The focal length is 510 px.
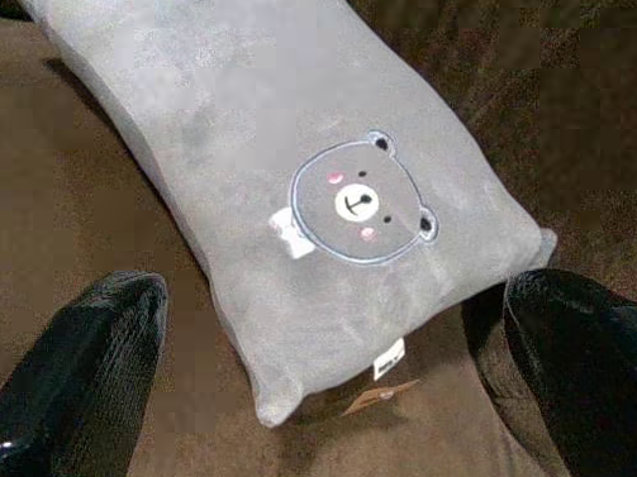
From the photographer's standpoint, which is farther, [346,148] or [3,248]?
[3,248]

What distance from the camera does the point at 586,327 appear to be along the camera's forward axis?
0.079m

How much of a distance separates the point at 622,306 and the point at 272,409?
18.7cm

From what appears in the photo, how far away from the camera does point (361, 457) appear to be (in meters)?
0.331

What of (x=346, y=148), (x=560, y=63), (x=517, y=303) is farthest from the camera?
(x=560, y=63)

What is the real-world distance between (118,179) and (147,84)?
102mm

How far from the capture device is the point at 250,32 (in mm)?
324

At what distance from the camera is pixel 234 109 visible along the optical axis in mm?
295

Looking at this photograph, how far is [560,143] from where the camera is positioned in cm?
40.6

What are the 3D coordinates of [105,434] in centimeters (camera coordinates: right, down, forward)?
(-3.1, 2.8, 7.2)

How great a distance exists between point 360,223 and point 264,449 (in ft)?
0.509

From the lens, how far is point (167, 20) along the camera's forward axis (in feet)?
1.098

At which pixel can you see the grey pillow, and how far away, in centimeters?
[270,175], 27.3 centimeters

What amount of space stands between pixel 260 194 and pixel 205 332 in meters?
0.120

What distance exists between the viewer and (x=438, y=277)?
0.279m

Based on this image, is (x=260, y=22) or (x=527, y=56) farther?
(x=527, y=56)

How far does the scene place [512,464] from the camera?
0.378m

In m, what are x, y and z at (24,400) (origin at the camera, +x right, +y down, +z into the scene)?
(-0.035, 0.019, 0.060)
